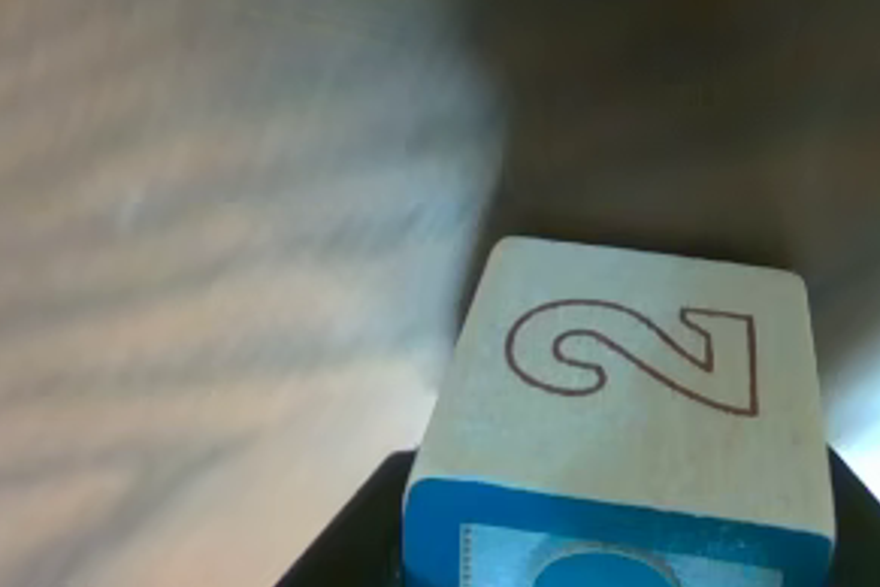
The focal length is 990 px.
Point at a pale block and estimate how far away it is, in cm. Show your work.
Position in the image: (621, 494)
Opposite edges: (412, 475), (827, 475)
Span in pixels = 827 − 412 = 415 px
Actual span ≈ 3.1 cm
Distance from the camera = focal length × actual span / span in pixels = 990 × 3.1 / 415 = 7.4 cm
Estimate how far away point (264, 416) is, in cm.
11.4
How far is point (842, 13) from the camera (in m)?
0.083
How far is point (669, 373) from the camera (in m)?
0.081
